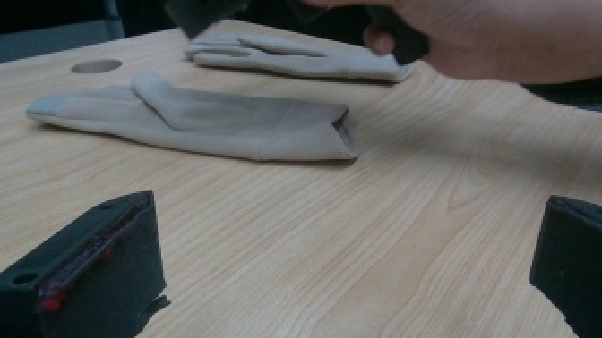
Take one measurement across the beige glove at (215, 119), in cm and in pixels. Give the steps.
Actual span ≈ 22.5 cm
Endpoints: (61, 93), (356, 144)
Span in the image = √((356 − 61)² + (144 − 93)²) = 299 px
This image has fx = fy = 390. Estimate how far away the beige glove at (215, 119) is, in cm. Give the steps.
Depth = focal length × actual span ÷ span in the image = 390 × 22.5 ÷ 299 = 29.3 cm
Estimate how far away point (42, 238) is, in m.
0.191
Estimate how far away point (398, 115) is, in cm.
31.6
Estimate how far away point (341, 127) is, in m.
0.287
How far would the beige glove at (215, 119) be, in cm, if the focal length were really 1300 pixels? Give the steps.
Depth = focal length × actual span ÷ span in the image = 1300 × 22.5 ÷ 299 = 97.8 cm
